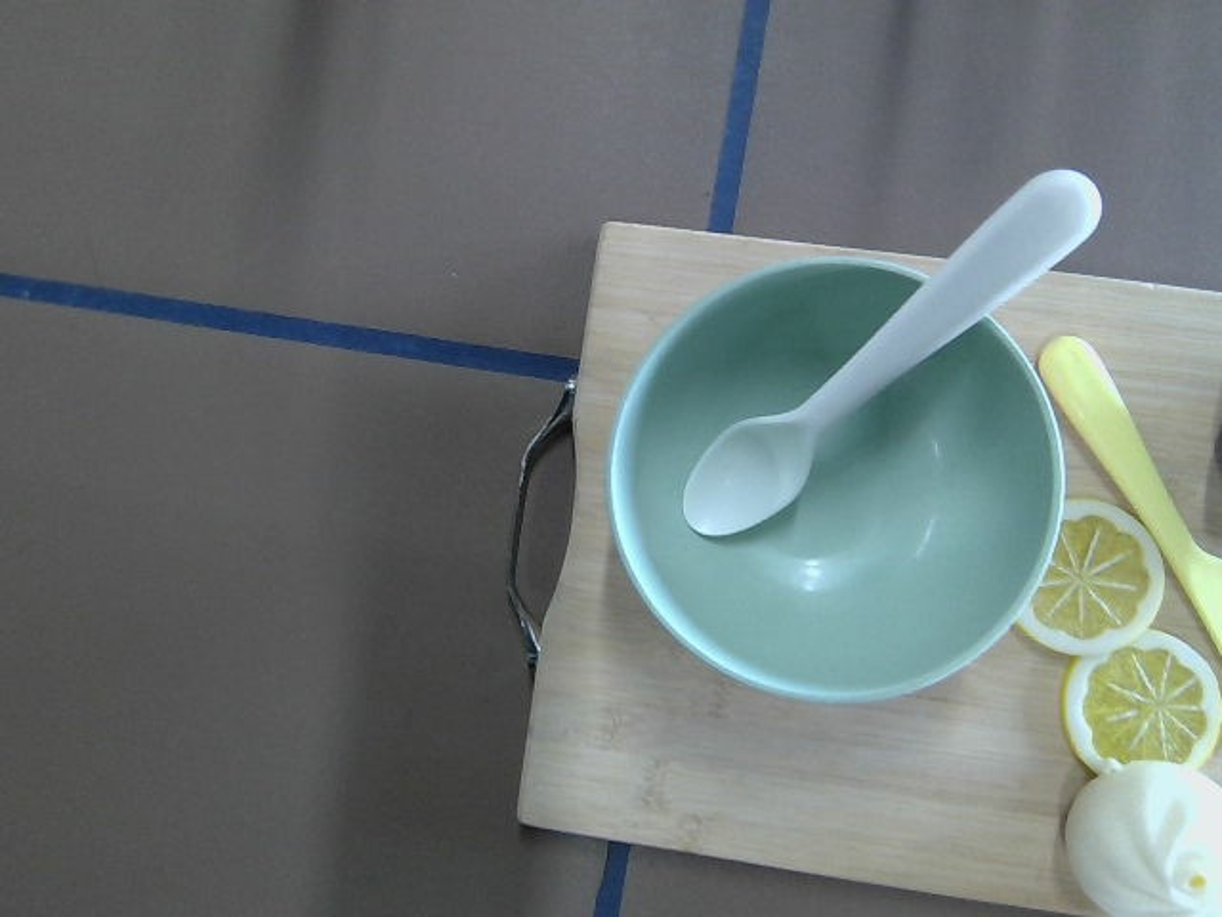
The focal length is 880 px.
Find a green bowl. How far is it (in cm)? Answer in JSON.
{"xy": [909, 553], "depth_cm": 30.6}
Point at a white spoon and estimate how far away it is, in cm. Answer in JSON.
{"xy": [749, 476], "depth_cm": 30.8}
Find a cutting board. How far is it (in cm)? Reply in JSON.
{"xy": [940, 791], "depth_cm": 33.4}
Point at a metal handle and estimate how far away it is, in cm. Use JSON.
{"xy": [558, 425], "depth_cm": 35.9}
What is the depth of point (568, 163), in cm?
36.4
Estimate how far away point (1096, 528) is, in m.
0.334
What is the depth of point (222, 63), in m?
0.376
